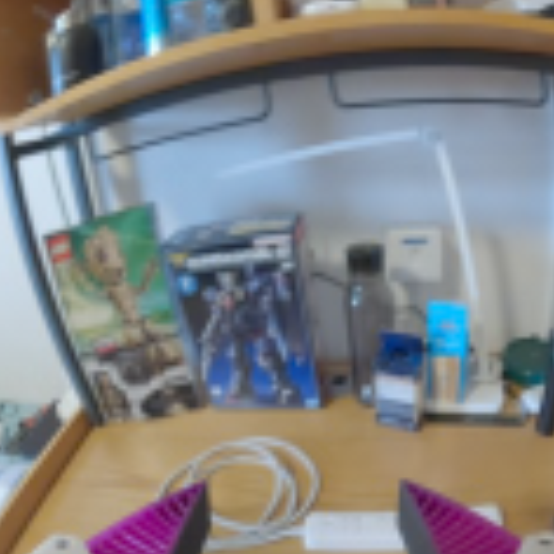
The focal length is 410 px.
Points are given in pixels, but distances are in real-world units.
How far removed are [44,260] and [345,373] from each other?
1.841 ft

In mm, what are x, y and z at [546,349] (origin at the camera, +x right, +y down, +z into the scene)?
(471, 114, 597)

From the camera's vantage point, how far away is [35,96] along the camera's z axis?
448 millimetres

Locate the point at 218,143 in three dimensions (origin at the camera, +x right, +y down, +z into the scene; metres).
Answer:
(-0.103, -0.235, 0.686)

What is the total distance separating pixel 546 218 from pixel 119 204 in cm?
79.6

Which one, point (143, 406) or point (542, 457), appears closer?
point (542, 457)

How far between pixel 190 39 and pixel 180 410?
58.8 centimetres

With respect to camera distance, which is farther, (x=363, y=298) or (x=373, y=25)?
(x=363, y=298)

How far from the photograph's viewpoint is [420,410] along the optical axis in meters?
0.544

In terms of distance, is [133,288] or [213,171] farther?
[213,171]

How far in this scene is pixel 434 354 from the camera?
1.791 feet

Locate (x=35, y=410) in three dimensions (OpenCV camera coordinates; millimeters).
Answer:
(-733, 375, 1028)

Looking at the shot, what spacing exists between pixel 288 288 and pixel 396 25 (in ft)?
1.178

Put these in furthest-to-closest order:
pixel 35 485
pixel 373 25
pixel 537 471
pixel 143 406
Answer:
1. pixel 143 406
2. pixel 35 485
3. pixel 537 471
4. pixel 373 25

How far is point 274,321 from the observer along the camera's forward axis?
582 millimetres

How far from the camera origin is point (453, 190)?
1.617 feet

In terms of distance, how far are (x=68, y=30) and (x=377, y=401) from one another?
682 millimetres

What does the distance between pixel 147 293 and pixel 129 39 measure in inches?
15.13

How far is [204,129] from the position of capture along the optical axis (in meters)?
0.558

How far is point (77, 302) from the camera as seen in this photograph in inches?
24.57

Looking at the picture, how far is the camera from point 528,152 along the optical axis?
57.7 centimetres

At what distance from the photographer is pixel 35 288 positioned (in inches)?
23.59

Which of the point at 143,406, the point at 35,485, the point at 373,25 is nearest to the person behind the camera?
the point at 373,25
